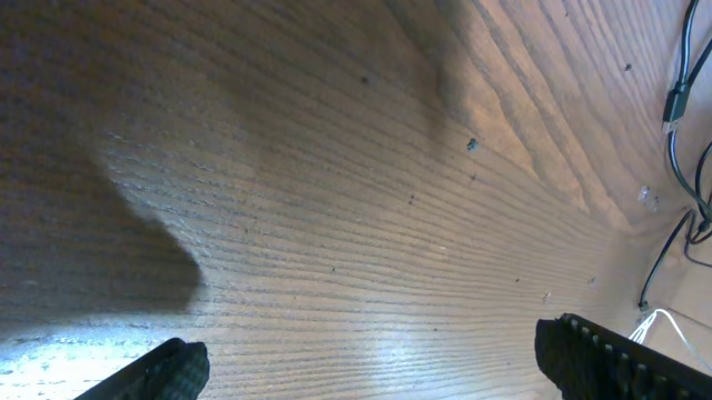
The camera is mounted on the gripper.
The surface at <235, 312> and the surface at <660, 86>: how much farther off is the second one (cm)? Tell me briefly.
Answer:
Compared with the surface at <235, 312>, the surface at <660, 86> is farther from the lens by 16.2cm.
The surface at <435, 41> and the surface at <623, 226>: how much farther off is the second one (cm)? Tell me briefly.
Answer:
Compared with the surface at <435, 41>, the surface at <623, 226> is farther from the lens by 24.1cm.
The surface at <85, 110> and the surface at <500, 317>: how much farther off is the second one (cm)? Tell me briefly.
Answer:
Compared with the surface at <85, 110>, the surface at <500, 317> is farther from the lens by 17.9cm.
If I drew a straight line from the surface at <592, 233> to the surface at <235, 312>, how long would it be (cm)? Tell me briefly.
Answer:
distance from the surface at <592, 233> to the surface at <235, 312> is roughly 30.8cm
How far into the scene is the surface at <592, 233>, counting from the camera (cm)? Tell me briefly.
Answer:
The surface at <592, 233> lies at roughly 30.7cm from the camera.
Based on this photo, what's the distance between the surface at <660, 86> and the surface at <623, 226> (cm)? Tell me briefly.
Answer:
A straight line from the surface at <660, 86> to the surface at <623, 226> would be 14.8cm long.
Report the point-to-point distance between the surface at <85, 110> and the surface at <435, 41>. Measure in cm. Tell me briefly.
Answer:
The direct distance between the surface at <85, 110> and the surface at <435, 41> works out to 10.2cm.
